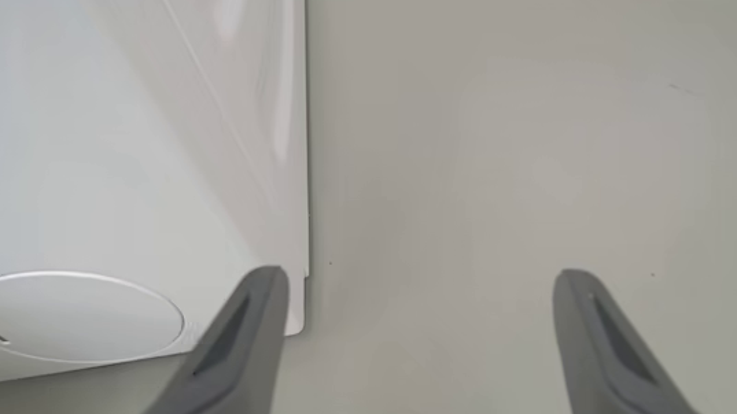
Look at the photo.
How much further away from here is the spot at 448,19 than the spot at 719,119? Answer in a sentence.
The depth offset of the spot at 448,19 relative to the spot at 719,119 is 10.8 centimeters.

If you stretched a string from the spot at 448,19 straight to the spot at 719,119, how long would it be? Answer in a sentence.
The spot at 448,19 and the spot at 719,119 are 21.4 centimeters apart.

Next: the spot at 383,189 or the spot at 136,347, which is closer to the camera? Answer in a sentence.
Comparing the spot at 383,189 with the spot at 136,347, the nearer to the camera is the spot at 136,347.

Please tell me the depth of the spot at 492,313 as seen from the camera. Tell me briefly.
The scene depth at the spot at 492,313 is 37.8 centimeters.

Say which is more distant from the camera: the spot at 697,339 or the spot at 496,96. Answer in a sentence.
Between the spot at 697,339 and the spot at 496,96, the more distant from the lens is the spot at 496,96.

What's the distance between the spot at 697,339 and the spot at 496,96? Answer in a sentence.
The Euclidean distance from the spot at 697,339 to the spot at 496,96 measures 20.8 centimeters.

